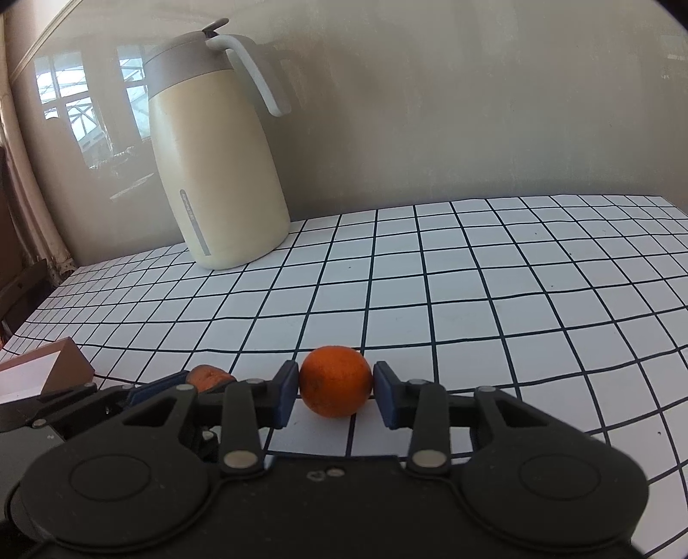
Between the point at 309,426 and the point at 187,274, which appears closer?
the point at 309,426

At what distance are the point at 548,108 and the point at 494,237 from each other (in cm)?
21.9

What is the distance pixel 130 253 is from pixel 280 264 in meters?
0.42

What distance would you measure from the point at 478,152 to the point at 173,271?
1.405 feet

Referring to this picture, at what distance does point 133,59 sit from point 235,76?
0.855 feet

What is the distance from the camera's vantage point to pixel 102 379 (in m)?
0.23

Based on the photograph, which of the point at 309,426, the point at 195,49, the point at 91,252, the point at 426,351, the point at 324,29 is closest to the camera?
the point at 309,426

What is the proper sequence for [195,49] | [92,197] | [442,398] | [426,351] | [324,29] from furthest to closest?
[92,197] → [324,29] → [195,49] → [426,351] → [442,398]

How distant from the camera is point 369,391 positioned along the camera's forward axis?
0.446ft

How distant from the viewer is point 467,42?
276mm

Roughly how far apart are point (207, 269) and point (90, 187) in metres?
0.40

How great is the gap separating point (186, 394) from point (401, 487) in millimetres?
64

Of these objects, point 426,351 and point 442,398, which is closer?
point 442,398

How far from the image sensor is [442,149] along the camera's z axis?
0.36 m

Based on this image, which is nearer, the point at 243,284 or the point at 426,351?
the point at 426,351

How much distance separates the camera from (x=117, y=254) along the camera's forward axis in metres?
0.56

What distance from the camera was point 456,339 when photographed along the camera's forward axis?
0.650ft

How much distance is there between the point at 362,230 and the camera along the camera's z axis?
35.7 centimetres

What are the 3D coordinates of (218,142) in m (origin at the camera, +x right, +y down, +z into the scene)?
(-0.118, -0.149, 0.281)

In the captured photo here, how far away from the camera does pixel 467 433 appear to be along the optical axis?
0.14m

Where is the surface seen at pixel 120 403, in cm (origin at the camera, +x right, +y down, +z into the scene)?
(-12.1, 6.2, 14.2)

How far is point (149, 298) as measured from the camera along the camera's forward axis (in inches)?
13.52

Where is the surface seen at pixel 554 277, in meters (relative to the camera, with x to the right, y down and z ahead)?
(0.179, -0.011, 0.220)
